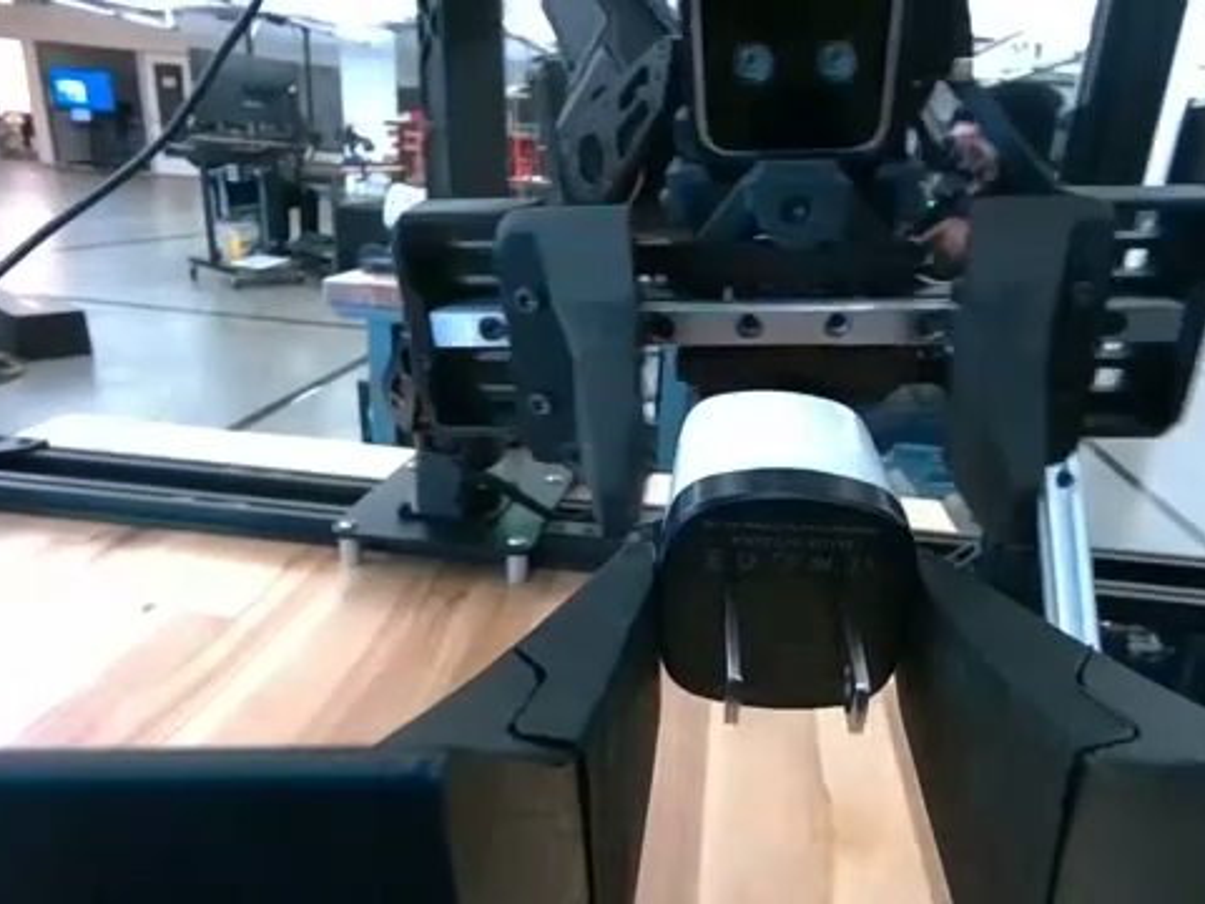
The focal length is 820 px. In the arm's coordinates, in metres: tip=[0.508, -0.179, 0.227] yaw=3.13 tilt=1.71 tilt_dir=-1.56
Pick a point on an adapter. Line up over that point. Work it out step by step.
Adapter: at (784, 566)
Going straight down, the gripper lands at: (773, 600)
Offset right in the picture: about -0.002 m
Offset up in the picture: about -0.015 m (measured in the arm's xy plane; from this camera angle, the point appears above the landing spot)
Picture right, in the arm's axes = (cos(yaw), sin(yaw)) = (cos(3.13), sin(3.13)) = (-1.000, 0.012)
Picture up, in the arm's axes = (-sin(yaw), cos(yaw)) = (-0.012, -1.000)
Move = offset right * picture right + offset up * picture up = -0.002 * (-1.000, 0.012) + (-0.015) * (-0.012, -1.000) = (0.002, 0.015) m
Goal = tip + move = (0.508, -0.179) + (0.002, 0.015) = (0.510, -0.164) m
Distance to move = sqrt(0.002^2 + 0.015^2) = 0.015 m
Lined up before the move (within 0.02 m)? 0.015 < 0.02, so yes
